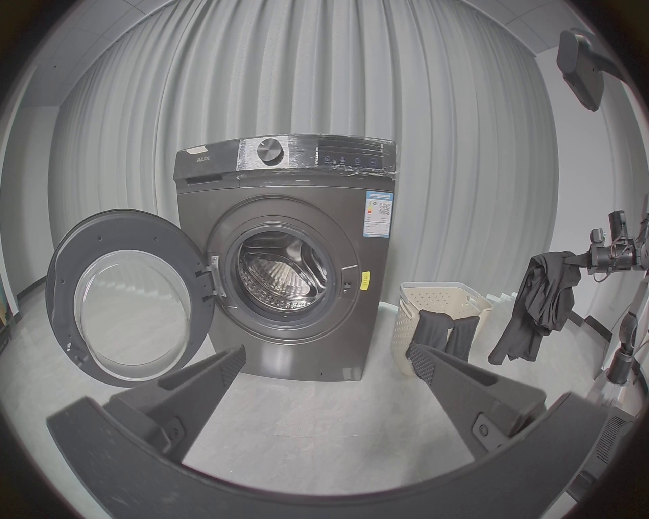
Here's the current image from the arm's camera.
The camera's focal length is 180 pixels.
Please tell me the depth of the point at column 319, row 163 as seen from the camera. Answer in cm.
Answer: Roughly 36.7 cm.
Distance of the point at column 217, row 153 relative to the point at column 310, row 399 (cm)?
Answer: Roughly 86.2 cm.
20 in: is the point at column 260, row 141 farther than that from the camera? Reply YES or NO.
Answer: NO.
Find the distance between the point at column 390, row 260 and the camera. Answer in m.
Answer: Roughly 1.102 m.
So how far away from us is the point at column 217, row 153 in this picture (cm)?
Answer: Roughly 36.0 cm.
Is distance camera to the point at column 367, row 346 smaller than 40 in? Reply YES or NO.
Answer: YES.
